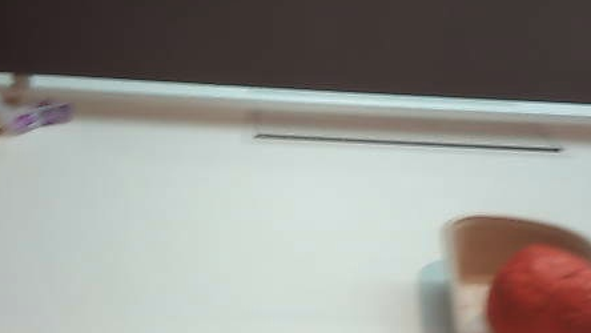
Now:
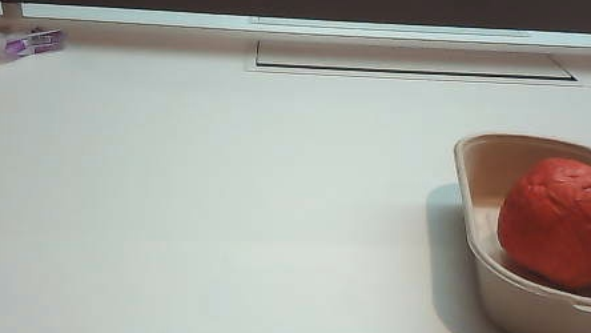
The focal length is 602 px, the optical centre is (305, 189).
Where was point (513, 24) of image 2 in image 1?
[502, 96]
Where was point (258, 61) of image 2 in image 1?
[258, 132]
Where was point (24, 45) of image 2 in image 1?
[33, 119]
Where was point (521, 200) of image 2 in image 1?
[505, 286]
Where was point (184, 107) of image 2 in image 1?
[185, 180]
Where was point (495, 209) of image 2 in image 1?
[484, 287]
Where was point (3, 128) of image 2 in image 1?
[11, 203]
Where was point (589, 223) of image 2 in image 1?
[569, 310]
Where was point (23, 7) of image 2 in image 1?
[33, 79]
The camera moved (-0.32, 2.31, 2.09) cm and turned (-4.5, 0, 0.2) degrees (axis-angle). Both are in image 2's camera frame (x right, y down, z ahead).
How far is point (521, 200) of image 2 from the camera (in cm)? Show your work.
Match in image 1: (505, 286)
Lens distortion: small
Corrected for the turn = (505, 286) rotated by (4.5, 0, -0.2) degrees = (503, 237)
Disparity in y = 237 - 200 = 37 px
Pixels from centre = 237 - 189 = 48 px
Depth = (focal length * move down - pixels from centre * move ahead) / disparity = (602 * 2.31 - 48 * 2.09) / 37 = (1390.62 - 100.32) / 37 = 1290.3 / 37 = 34.9 cm
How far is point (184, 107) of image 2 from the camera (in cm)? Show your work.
Match in image 1: (185, 180)
Lens distortion: small
Corrected for the turn = (185, 180) rotated by (4.5, 0, -0.2) degrees = (184, 133)
Disparity in y = 133 - 107 = 26 px
Pixels from centre = 133 - 189 = -56 px
Depth = (focal length * move down - pixels from centre * move ahead) / disparity = (602 * 2.31 - (-56) * 2.09) / 26 = (1390.62 - (-117.04)) / 26 = 1507.66 / 26 = 58.0 cm
